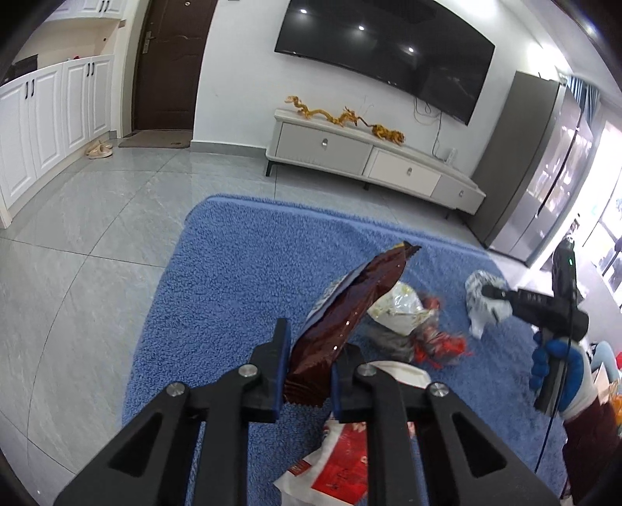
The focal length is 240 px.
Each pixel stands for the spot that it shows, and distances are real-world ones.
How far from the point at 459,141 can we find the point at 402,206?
0.86 metres

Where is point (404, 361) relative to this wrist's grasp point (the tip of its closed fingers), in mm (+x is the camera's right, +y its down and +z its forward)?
(89, 55, 62)

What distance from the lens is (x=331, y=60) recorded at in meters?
1.11

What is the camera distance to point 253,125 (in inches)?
57.04

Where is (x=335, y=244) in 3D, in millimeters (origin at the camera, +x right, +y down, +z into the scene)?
(37, -24, 308)

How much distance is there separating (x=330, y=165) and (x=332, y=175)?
0.29 m

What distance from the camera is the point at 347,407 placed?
6.3cm

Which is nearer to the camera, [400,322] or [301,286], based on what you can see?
[400,322]

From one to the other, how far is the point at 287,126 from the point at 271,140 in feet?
0.44

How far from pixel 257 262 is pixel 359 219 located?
0.19 metres

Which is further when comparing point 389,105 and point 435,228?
point 435,228

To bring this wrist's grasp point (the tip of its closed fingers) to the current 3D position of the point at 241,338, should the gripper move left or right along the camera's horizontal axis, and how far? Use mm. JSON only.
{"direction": "left", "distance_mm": 54}

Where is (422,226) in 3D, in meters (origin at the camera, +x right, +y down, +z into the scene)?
(0.832, -0.260, 1.568)

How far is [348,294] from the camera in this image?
0.348ft

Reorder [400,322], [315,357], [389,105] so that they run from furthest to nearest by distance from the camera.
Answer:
[389,105] → [400,322] → [315,357]

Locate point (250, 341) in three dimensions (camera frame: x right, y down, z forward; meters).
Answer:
(-0.047, 0.065, 0.186)

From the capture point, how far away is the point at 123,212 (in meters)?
0.91

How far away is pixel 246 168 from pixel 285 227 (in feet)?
4.50

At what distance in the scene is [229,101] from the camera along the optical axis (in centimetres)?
130.1

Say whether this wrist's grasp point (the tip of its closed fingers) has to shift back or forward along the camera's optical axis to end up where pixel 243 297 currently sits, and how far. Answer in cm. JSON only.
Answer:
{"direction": "forward", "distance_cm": 8.6}

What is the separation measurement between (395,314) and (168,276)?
8.28 inches

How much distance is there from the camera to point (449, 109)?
131.3cm

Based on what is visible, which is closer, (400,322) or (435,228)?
(400,322)

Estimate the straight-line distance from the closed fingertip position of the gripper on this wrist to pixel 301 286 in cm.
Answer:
11.3

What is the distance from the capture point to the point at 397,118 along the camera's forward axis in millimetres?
1442

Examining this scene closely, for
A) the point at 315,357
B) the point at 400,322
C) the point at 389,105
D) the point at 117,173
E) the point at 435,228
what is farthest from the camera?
the point at 435,228

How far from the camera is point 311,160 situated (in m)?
1.41
